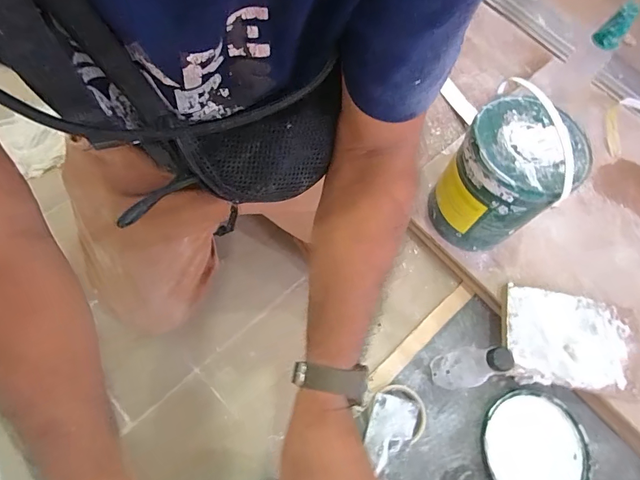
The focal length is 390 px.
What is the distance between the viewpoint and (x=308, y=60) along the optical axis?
0.834 feet

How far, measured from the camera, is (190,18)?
198mm

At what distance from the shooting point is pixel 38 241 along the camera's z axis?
0.903 feet

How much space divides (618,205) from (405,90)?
0.75 meters

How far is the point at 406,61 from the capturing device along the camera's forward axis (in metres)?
0.23

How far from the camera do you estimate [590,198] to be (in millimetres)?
747

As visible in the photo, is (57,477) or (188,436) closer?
(57,477)

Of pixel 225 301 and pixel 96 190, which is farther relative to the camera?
pixel 225 301

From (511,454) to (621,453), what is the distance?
0.18m

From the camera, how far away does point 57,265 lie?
0.925ft

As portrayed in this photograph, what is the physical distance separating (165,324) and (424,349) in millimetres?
416

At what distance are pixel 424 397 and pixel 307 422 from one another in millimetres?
417

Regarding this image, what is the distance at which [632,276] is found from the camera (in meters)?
0.70

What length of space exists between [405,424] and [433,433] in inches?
2.35

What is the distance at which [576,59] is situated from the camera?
891 millimetres

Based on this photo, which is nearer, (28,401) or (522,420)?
(28,401)

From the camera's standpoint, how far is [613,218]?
0.74 meters

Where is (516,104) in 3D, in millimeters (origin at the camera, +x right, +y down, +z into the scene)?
(293, -203, 572)

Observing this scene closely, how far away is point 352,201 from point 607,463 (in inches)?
25.06

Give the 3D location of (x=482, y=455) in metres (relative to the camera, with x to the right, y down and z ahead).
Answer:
(0.253, 0.336, 0.598)

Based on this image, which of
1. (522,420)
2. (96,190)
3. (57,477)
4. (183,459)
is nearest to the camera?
(57,477)

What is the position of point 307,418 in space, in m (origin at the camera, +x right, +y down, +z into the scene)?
(-0.009, 0.127, 0.279)

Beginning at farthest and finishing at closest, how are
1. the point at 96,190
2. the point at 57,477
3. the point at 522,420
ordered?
the point at 522,420
the point at 96,190
the point at 57,477
